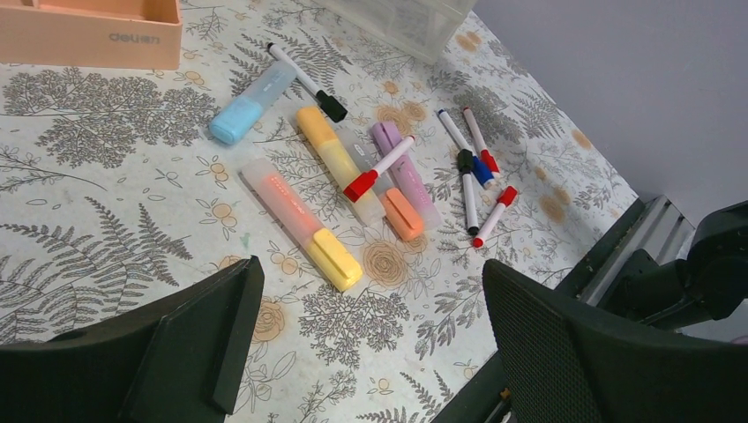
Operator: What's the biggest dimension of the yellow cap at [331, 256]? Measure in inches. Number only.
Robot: 1.7
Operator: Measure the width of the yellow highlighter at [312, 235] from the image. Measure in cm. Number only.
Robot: 2.1
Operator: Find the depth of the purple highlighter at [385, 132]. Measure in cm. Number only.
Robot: 36.4
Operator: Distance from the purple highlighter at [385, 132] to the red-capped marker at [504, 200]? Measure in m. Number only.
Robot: 0.149
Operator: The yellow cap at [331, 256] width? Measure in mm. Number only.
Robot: 21
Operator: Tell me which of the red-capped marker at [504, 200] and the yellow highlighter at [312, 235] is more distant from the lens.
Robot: red-capped marker
